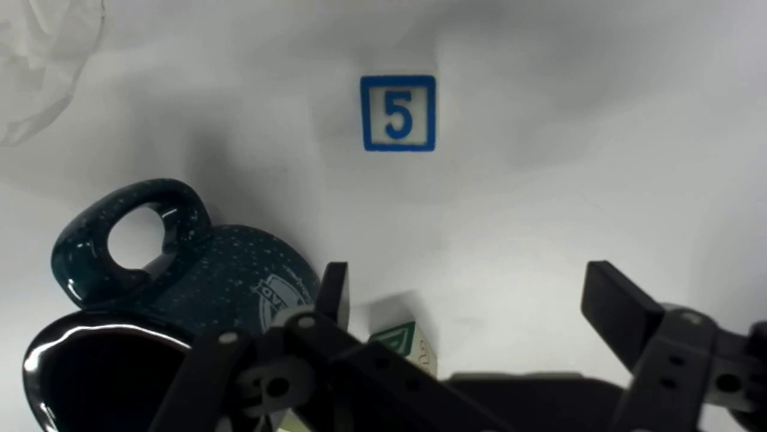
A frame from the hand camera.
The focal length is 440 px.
To bring the mug at (228, 275) over to the cream-and-blue cubic block at (398, 96), does the robot need to move it down or up in the image?

Up

In image coordinates, is the cream-and-blue cubic block at (398, 96) located right or left of the mug at (228, 275)?

Right

Is the cream-and-blue cubic block at (398, 96) wider than 6 centimetres across? Answer yes or no.

No

